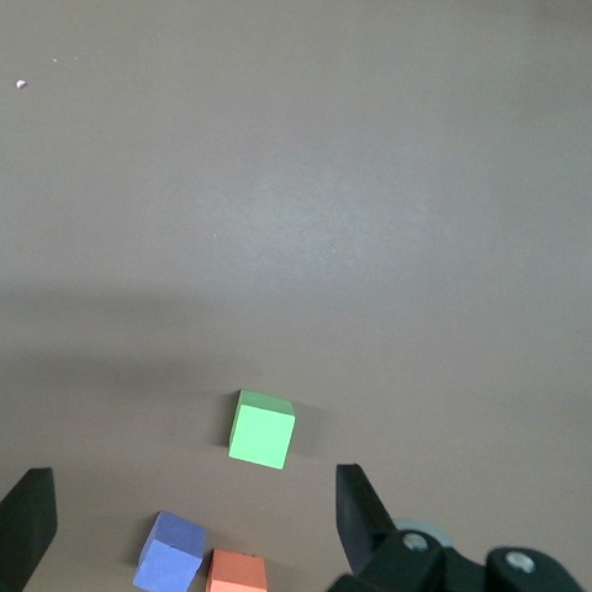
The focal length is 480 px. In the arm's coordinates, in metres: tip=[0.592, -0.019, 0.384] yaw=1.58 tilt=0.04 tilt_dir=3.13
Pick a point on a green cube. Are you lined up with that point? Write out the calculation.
Green cube: pixel (263, 428)
Spot straight below the gripper: (215, 324)
Offset right in the picture ≈ 0.050 m
Offset up in the picture ≈ -0.105 m
Picture right, in the arm's axes = (cos(yaw), sin(yaw)) = (cos(1.58), sin(1.58)) = (-0.009, 1.000)
Picture up, in the arm's axes = (-sin(yaw), cos(yaw)) = (-1.000, -0.009)
Move = offset right * picture right + offset up * picture up = 0.050 * (-0.009, 1.000) + (-0.105) * (-1.000, -0.009) = (0.105, 0.051) m
Target = tip + move = (0.592, -0.019) + (0.105, 0.051) = (0.697, 0.032) m
Length of the move = sqrt(0.105^2 + 0.051^2) = 0.117 m
Lined up (within 0.02 m)? 0.117 >= 0.02, so no
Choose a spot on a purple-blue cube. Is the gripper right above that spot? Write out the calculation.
Purple-blue cube: pixel (172, 555)
Spot straight below the gripper: (215, 324)
Offset right in the picture ≈ -0.050 m
Offset up in the picture ≈ -0.246 m
Picture right, in the arm's axes = (cos(yaw), sin(yaw)) = (cos(1.58), sin(1.58)) = (-0.009, 1.000)
Picture up, in the arm's axes = (-sin(yaw), cos(yaw)) = (-1.000, -0.009)
Move = offset right * picture right + offset up * picture up = -0.050 * (-0.009, 1.000) + (-0.246) * (-1.000, -0.009) = (0.246, -0.048) m
Target = tip + move = (0.592, -0.019) + (0.246, -0.048) = (0.838, -0.067) m
Length of the move = sqrt(0.246^2 + (-0.048)^2) = 0.251 m
Lined up (within 0.02 m)? 0.251 >= 0.02, so no
